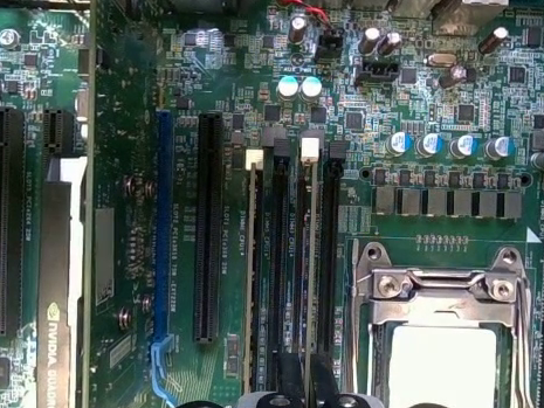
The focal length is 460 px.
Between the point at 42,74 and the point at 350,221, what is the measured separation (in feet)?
0.457

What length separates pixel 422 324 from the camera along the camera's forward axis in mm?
182

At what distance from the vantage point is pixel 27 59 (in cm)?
18.8

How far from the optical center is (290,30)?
0.605ft

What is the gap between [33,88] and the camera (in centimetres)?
18.8

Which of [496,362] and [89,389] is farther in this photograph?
[496,362]

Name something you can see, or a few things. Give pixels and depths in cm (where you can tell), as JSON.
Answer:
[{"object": "graphics card", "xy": [61, 329], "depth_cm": 11.7}, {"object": "processor socket", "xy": [442, 368], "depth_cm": 18.1}, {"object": "similar stick", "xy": [253, 281]}]

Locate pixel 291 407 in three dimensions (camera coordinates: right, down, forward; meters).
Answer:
(0.005, 0.049, 0.107)

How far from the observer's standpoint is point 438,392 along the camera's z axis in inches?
7.10

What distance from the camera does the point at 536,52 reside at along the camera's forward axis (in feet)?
0.631

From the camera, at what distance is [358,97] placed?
0.190 metres

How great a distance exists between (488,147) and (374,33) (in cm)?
6.5

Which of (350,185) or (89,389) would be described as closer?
(89,389)

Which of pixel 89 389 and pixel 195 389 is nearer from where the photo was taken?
pixel 89 389

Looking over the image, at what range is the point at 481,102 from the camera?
0.191m

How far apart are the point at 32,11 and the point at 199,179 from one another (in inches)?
3.84

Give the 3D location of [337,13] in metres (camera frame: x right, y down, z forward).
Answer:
(0.027, -0.077, 0.190)

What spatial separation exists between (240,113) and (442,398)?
0.140m
